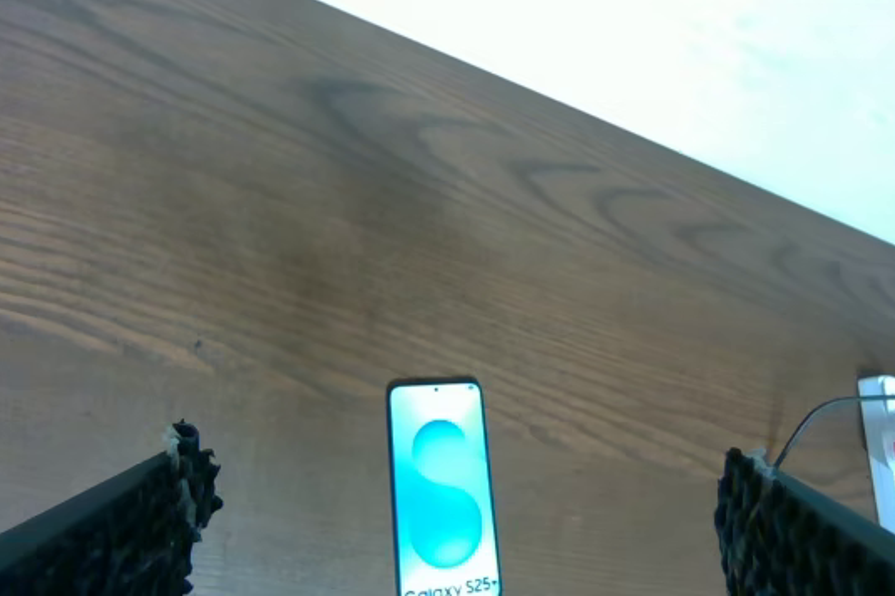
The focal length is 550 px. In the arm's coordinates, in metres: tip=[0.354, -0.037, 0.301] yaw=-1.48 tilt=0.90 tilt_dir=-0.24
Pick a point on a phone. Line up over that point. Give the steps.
Phone: at (449, 565)
Where the gripper would land: (290, 504)
Error right in the picture: about 0.111 m
Error up in the picture: about -0.038 m
Picture right, in the arm's axes = (cos(yaw), sin(yaw)) = (cos(-1.48), sin(-1.48)) = (0.091, -0.996)
Picture up, in the arm's axes = (-sin(yaw), cos(yaw)) = (0.996, 0.091)
Move = error right * picture right + error up * picture up = 0.111 * (0.091, -0.996) + (-0.038) * (0.996, 0.091) = (-0.028, -0.114) m
New position = tip + move = (0.354, -0.037) + (-0.028, -0.114) = (0.326, -0.151) m
Length of the move = sqrt((-0.028)^2 + (-0.114)^2) = 0.117 m
Already lined up (within 0.02 m)? 0.117 >= 0.02, so no
